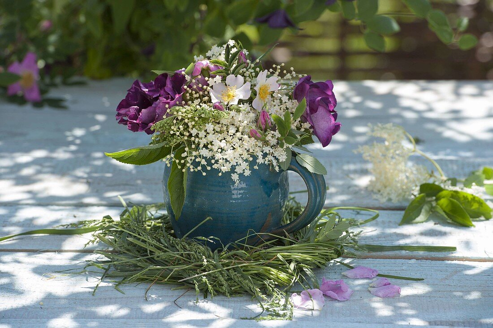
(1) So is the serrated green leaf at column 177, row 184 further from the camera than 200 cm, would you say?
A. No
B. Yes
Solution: A.
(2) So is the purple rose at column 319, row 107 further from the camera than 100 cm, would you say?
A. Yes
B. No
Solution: B.
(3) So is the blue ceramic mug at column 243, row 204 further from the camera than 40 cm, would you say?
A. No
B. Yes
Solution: B.
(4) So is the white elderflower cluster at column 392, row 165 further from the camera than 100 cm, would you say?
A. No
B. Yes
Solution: A.
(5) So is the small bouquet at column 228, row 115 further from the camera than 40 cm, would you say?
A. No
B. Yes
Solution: B.
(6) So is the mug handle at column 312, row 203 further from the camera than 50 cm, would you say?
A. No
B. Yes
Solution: B.
